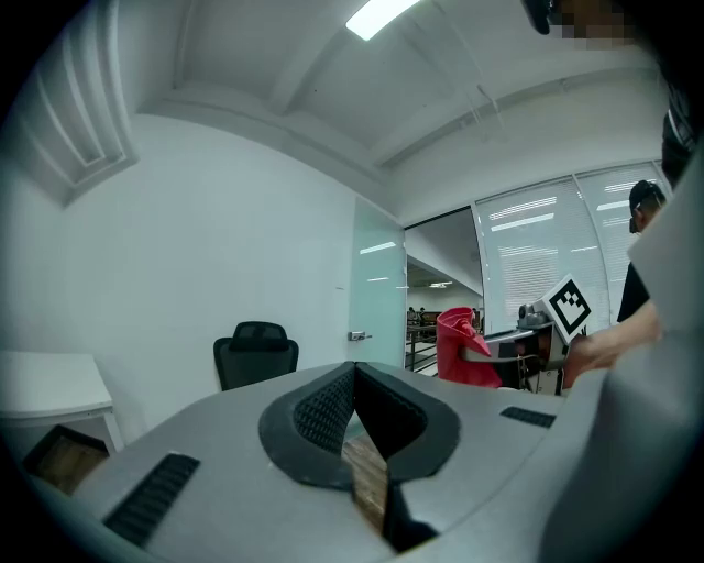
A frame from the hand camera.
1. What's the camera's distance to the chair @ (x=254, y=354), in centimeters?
Around 88 cm.
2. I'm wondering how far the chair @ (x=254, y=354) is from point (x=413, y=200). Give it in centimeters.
Roughly 241 cm.
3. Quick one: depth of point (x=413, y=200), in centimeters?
Roughly 206 cm from the viewpoint.
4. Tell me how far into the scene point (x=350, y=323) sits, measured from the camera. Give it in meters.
Depth: 1.45 m.
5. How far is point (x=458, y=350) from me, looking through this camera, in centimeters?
18 cm, roughly.
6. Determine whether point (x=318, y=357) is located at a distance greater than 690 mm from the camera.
Yes
